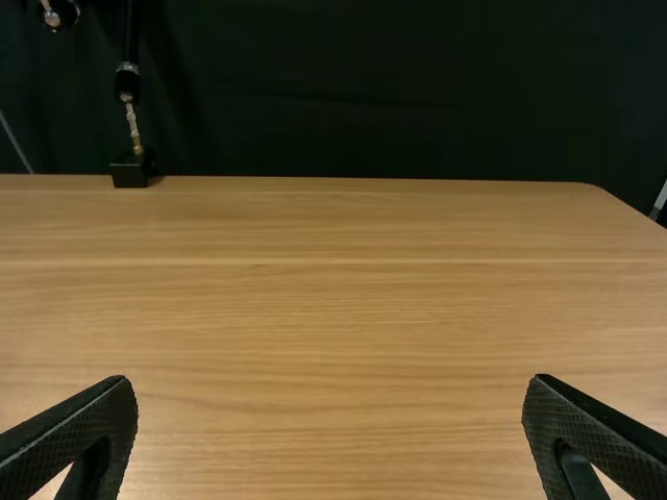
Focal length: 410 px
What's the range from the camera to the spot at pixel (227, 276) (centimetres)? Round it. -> Roughly 39 cm
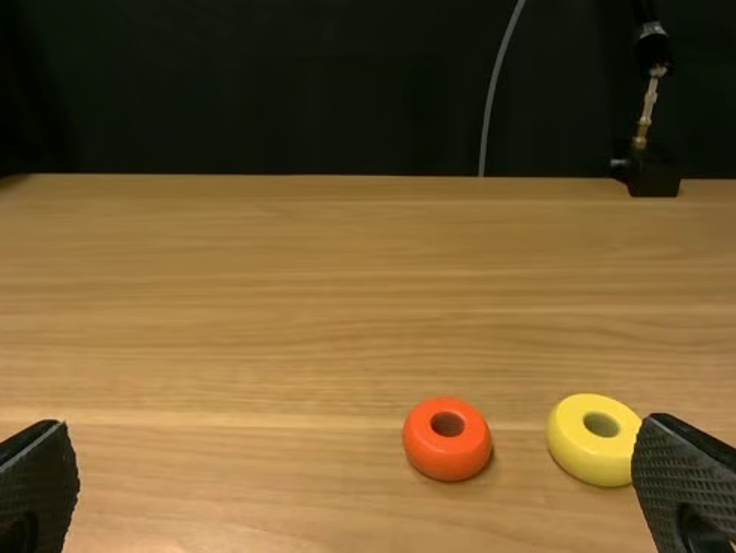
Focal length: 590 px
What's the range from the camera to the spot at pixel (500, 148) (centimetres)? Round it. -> Roughly 69 cm
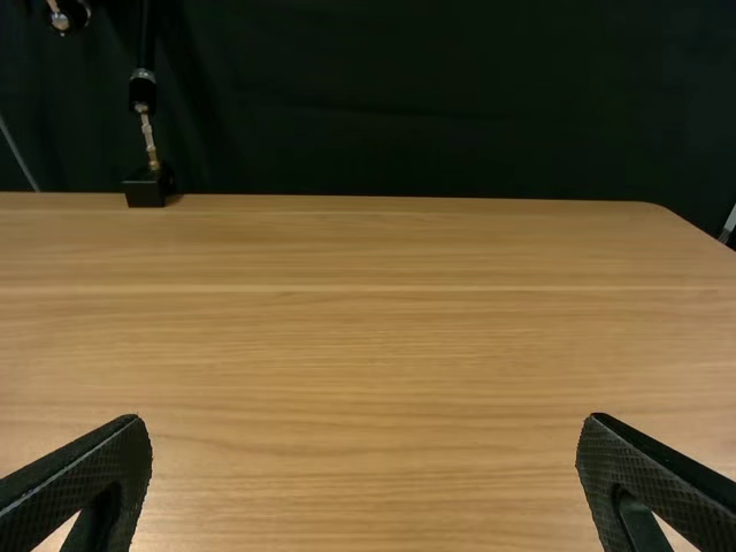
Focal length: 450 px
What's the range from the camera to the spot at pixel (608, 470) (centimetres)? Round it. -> Roughly 8 cm
